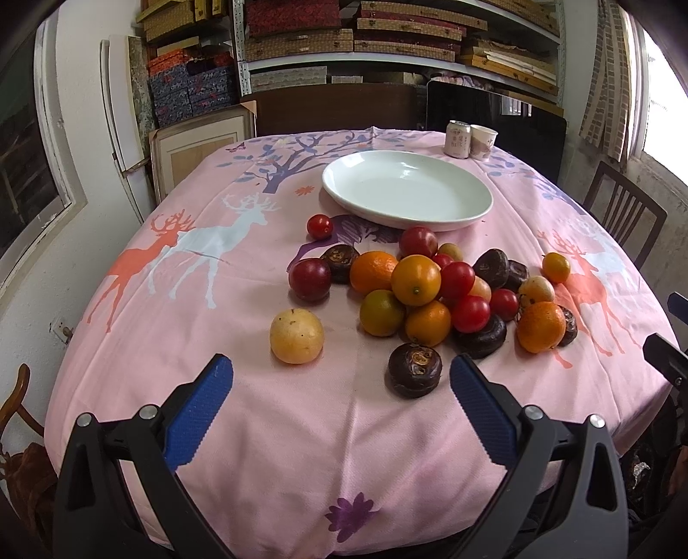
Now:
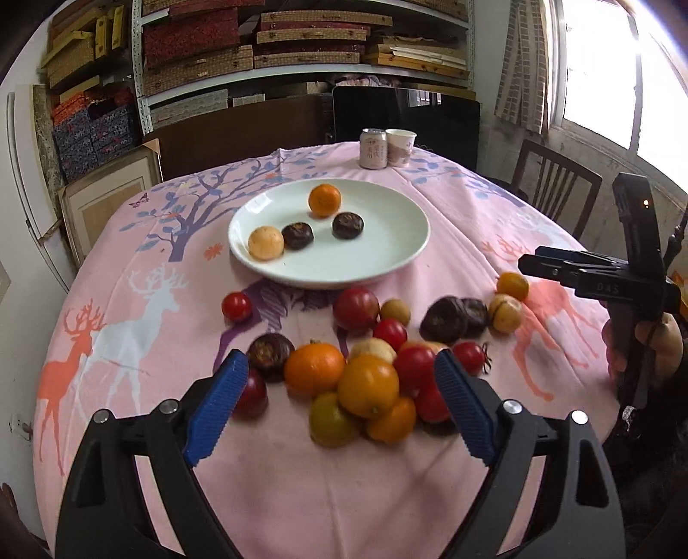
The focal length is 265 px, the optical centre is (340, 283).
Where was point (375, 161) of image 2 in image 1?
[458, 150]
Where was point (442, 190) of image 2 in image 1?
[512, 184]
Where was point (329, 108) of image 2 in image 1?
[423, 100]
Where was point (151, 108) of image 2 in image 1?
[251, 72]
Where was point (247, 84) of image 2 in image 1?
[346, 65]
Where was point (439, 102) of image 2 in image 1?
[529, 114]
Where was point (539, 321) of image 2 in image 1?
[573, 302]
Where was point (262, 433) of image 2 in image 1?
[317, 316]
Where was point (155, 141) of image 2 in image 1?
[253, 102]
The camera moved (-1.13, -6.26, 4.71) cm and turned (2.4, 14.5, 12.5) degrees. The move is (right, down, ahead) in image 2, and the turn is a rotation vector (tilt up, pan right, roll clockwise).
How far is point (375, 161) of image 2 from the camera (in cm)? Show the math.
Match in image 1: (458, 150)
Lens distortion: too large to triangulate
Depth by eye ~ 55.4 cm
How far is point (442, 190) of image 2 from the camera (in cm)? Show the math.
Match in image 1: (512, 184)
Lens distortion: too large to triangulate
Depth by eye ~ 47.0 cm
